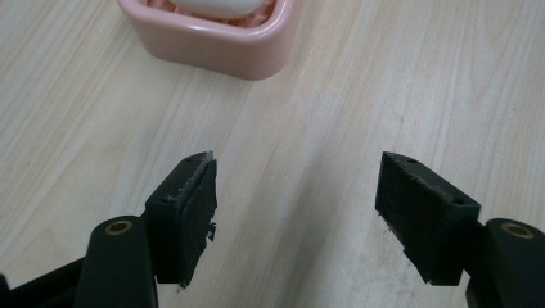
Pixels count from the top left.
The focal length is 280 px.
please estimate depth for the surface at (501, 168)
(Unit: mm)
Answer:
Around 145 mm.
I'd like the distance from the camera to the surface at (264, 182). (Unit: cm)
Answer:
Depth: 14.2 cm.
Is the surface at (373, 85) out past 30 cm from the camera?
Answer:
No.
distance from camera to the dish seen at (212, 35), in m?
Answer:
Close to 0.126 m.
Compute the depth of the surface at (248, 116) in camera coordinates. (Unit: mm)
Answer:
Looks like 150 mm.
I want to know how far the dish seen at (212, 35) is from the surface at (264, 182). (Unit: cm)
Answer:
Around 7.4 cm.
